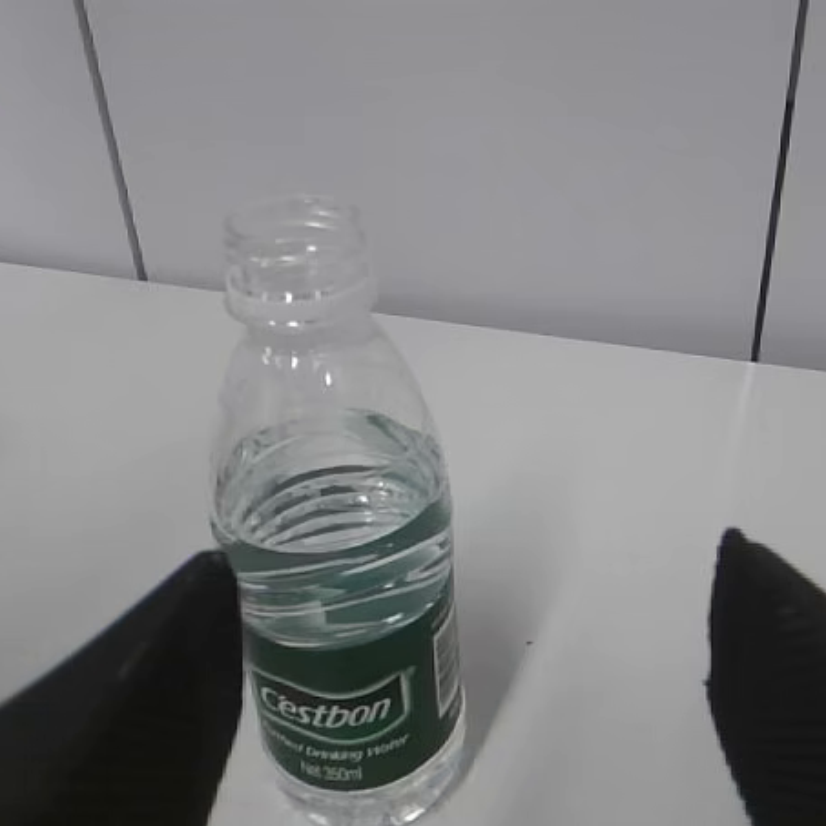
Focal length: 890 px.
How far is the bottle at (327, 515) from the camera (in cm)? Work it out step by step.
True size ≈ 5.8 cm
Edges: (211, 523), (452, 508)
Size in pixels = √((452 - 211)² + (523 - 508)²) = 241 px
Depth = focal length × true size / size in pixels = 890 × 5.8 / 241 = 21.4 cm
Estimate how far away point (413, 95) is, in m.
0.47
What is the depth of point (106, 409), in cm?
46.1
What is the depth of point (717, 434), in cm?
42.1
